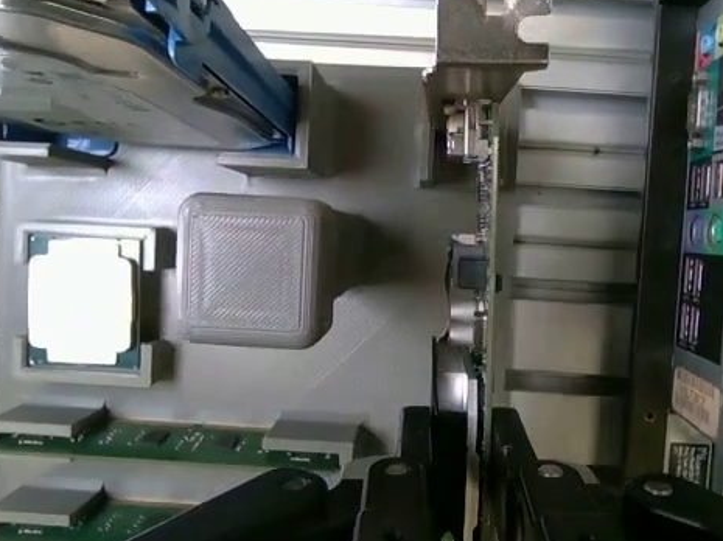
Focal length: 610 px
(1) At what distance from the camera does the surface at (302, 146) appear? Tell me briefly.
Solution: It's about 21.5 cm away.
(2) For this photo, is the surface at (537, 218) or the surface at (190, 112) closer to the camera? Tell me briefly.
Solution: The surface at (190, 112) is closer.
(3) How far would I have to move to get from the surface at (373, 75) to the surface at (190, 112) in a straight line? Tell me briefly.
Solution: Best guess: 9.5 cm.
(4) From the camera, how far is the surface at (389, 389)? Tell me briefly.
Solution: 25.6 cm.
